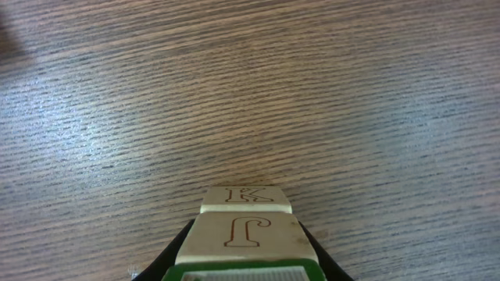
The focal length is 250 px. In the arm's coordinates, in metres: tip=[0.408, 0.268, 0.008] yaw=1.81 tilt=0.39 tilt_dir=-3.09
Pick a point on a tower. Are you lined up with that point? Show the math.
Tower: pixel (246, 233)
Going straight down, the gripper lands at: (244, 214)
Offset right in the picture: about -0.002 m
Offset up in the picture: about 0.009 m (measured in the arm's xy plane; from this camera angle, the point appears below the landing spot)
Picture right, in the arm's axes = (cos(yaw), sin(yaw)) = (cos(1.81), sin(1.81)) = (-0.237, 0.972)
Picture up, in the arm's axes = (-sin(yaw), cos(yaw)) = (-0.972, -0.237)
Move = offset right * picture right + offset up * picture up = -0.002 * (-0.237, 0.972) + 0.009 * (-0.972, -0.237) = (-0.008, -0.004) m
Goal = tip + move = (0.408, 0.268) + (-0.008, -0.004) = (0.400, 0.264) m
Distance to move = sqrt((-0.008)^2 + (-0.004)^2) = 0.009 m
Lined up (within 0.02 m)? 0.009 < 0.02, so yes
